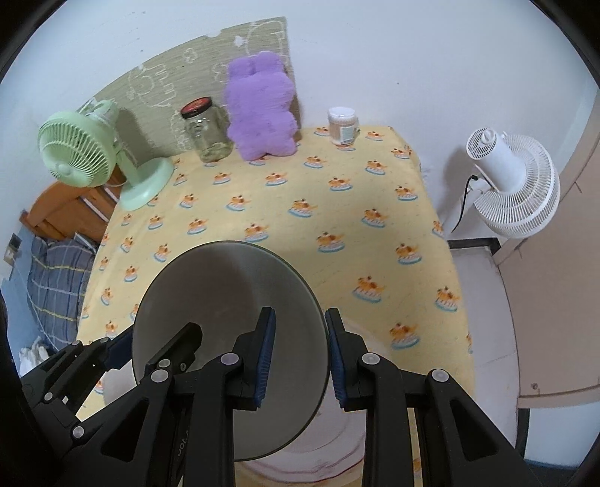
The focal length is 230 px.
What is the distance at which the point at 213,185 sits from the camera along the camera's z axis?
424mm

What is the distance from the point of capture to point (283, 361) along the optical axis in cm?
12.4

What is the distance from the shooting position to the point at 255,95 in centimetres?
33.4

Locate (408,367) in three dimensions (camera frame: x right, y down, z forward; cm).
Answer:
(13.5, 13.5, 23.6)

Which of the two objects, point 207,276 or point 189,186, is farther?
point 189,186

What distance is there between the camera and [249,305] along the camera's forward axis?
5.78 inches

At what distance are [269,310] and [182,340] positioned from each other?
0.192 feet

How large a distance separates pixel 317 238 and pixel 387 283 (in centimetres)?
12.1

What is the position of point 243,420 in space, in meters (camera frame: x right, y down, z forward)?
(-0.033, 0.097, 0.109)

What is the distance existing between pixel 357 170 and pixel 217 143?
0.962 ft

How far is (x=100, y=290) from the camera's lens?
34.6 centimetres

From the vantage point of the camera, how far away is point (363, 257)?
0.312m

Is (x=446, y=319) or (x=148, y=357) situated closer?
(x=148, y=357)

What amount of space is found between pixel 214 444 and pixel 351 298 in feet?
0.861

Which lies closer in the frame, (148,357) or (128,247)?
(148,357)

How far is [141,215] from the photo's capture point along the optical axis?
0.423 metres

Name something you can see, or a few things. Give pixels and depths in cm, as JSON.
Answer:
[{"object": "pale round plate", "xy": [338, 450], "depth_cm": 17.4}]

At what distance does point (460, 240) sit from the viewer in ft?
3.191
